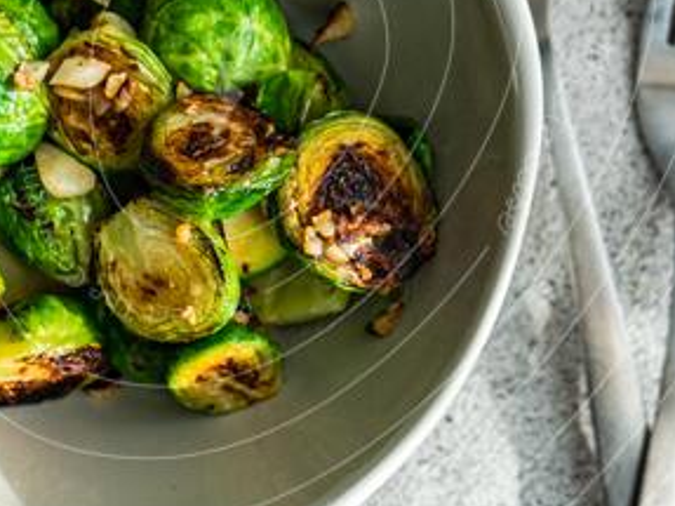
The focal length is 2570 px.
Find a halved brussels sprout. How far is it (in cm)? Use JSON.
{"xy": [358, 203], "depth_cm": 46.4}
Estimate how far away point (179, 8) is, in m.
0.469
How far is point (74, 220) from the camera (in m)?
0.473
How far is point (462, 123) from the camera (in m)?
0.476
